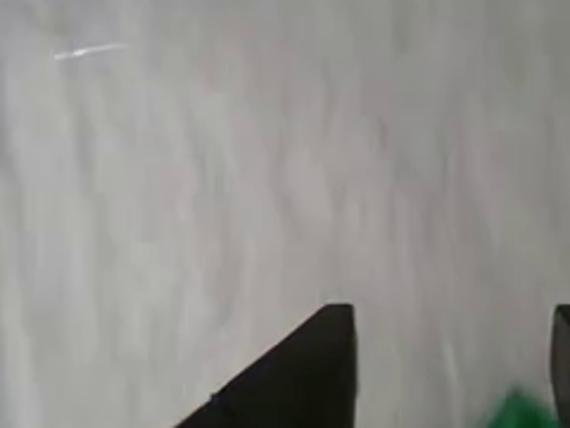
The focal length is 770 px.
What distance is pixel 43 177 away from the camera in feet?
0.733

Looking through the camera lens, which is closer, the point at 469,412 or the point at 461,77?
the point at 469,412

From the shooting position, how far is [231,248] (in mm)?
215

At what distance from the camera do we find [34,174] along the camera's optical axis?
0.224 metres

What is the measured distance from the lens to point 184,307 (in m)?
0.210

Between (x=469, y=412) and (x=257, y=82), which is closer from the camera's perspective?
(x=469, y=412)

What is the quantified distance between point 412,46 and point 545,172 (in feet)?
0.184

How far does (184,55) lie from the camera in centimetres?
23.5

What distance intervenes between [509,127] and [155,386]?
0.408 ft

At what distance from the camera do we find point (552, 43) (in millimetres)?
233

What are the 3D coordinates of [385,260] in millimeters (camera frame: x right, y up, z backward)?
(28, -13, -213)

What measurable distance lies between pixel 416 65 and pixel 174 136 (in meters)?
0.076

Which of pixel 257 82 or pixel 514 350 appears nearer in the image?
pixel 514 350

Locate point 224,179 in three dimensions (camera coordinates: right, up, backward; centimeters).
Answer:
(-1.7, 1.0, -22.2)

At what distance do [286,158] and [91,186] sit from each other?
0.181ft

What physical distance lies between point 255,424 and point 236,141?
0.160 meters

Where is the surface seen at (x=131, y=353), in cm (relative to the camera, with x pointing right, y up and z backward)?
(-4.0, -3.6, -20.6)

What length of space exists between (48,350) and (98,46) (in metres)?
0.091

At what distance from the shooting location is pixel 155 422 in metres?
0.201

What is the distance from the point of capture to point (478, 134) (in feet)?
0.735

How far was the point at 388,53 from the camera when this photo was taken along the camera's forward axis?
0.766ft
